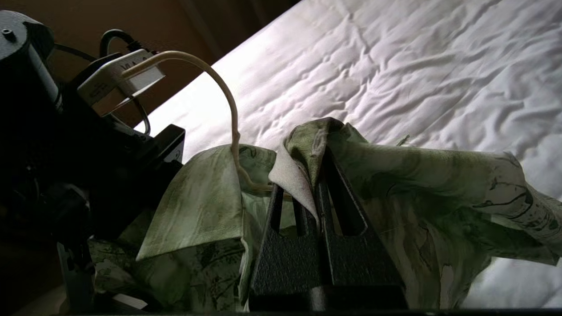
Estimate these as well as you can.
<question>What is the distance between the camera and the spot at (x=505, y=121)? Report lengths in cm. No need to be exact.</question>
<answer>The depth is 48 centimetres.</answer>
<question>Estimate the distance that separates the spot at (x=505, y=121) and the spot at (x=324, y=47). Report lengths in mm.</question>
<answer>Somewhere around 441 millimetres.</answer>
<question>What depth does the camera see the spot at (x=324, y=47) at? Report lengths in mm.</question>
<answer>Depth: 744 millimetres.</answer>
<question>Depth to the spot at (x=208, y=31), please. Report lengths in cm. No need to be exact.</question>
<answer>The depth is 161 centimetres.</answer>
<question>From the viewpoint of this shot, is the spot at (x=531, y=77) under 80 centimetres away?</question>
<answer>Yes</answer>
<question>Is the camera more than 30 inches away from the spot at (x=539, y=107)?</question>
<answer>No</answer>
